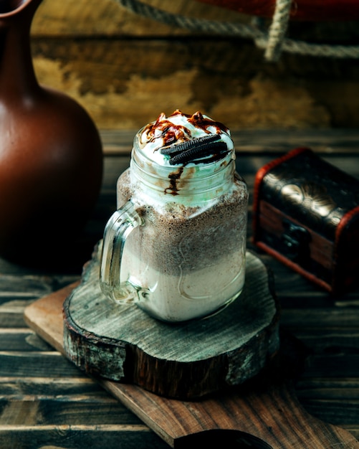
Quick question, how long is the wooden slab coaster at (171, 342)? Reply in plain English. The maximum extent of the wooden slab coaster at (171, 342) is roughly 16.6 cm.
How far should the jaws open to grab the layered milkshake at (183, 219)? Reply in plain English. The layered milkshake at (183, 219) is roughly 10.5 cm across.
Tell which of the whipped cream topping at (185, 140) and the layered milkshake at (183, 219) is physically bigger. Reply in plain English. Going by longest dimension, the larger of the layered milkshake at (183, 219) and the whipped cream topping at (185, 140) is the layered milkshake.
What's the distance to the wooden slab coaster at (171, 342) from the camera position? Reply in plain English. Looking through the camera, the wooden slab coaster at (171, 342) is about 81.7 cm away.
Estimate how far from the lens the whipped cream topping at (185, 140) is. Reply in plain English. The range from the camera to the whipped cream topping at (185, 140) is 76.8 cm.
